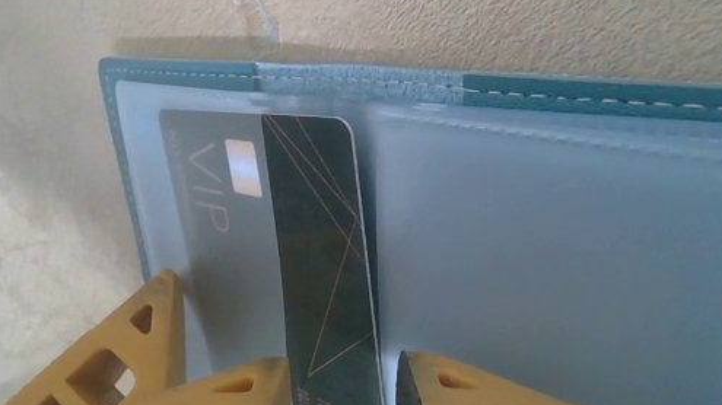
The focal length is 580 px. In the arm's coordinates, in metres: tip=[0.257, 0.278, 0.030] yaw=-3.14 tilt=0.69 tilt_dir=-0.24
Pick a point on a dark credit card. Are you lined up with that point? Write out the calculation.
Dark credit card: pixel (318, 265)
Spot straight below the gripper: (383, 352)
Gap right in the image: about -0.014 m
Gap up in the image: about 0.013 m
Image right, in the arm's axes = (cos(yaw), sin(yaw)) = (cos(-3.14), sin(-3.14)) = (-1.000, -0.002)
Image up, in the arm's axes = (-sin(yaw), cos(yaw)) = (0.002, -1.000)
Move = gap right * image right + gap up * image up = -0.014 * (-1.000, -0.002) + 0.013 * (0.002, -1.000) = (0.014, -0.013) m
New position = tip + move = (0.257, 0.278) + (0.014, -0.013) = (0.271, 0.265) m
Distance to move = sqrt(0.014^2 + (-0.013)^2) = 0.019 m
Lined up (within 0.02 m)? 0.019 < 0.02, so yes
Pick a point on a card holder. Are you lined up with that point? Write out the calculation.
Card holder: pixel (581, 265)
Spot straight below the gripper: (383, 352)
Gap right in the image: about 0.030 m
Gap up in the image: about 0.025 m
Image right, in the arm's axes = (cos(yaw), sin(yaw)) = (cos(-3.14), sin(-3.14)) = (-1.000, -0.002)
Image up, in the arm's axes = (-sin(yaw), cos(yaw)) = (0.002, -1.000)
Move = gap right * image right + gap up * image up = 0.030 * (-1.000, -0.002) + 0.025 * (0.002, -1.000) = (-0.030, -0.025) m
New position = tip + move = (0.257, 0.278) + (-0.030, -0.025) = (0.227, 0.253) m
Distance to move = sqrt((-0.030)^2 + (-0.025)^2) = 0.039 m
Lined up (within 0.02 m)? 0.039 >= 0.02, so no
